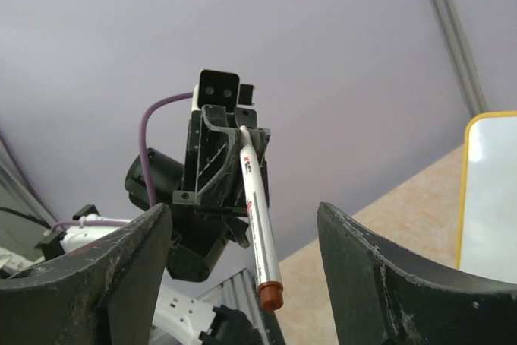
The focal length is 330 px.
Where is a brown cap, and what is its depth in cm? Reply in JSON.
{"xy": [270, 289], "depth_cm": 12.9}
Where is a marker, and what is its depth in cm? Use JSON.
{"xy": [268, 269], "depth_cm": 13.5}
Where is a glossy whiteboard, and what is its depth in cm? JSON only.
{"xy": [515, 248], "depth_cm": 38.5}
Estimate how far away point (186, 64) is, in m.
0.70
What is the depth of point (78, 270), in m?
0.07
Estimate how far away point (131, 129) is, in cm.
71.1
